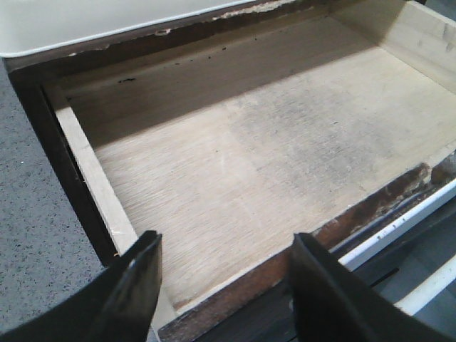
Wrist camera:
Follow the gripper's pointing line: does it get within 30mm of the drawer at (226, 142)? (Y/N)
Y.
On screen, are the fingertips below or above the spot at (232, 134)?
Below.
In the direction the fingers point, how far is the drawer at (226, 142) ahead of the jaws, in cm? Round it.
~16cm.
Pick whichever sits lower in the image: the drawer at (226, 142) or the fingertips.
The fingertips.
